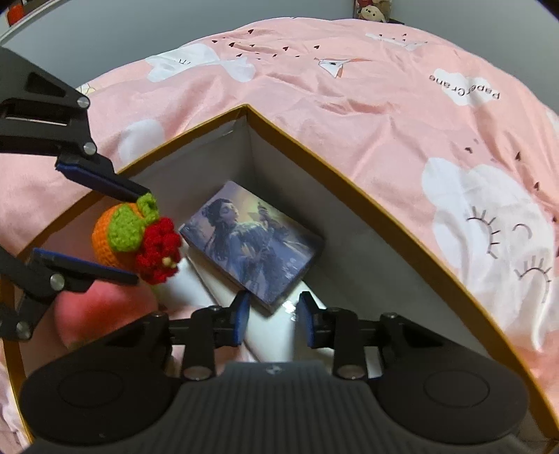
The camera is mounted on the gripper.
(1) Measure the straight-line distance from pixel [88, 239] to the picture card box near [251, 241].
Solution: 11.5 cm
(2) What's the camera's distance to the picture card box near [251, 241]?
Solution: 17.4 cm
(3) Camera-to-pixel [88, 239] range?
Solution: 14.5 cm
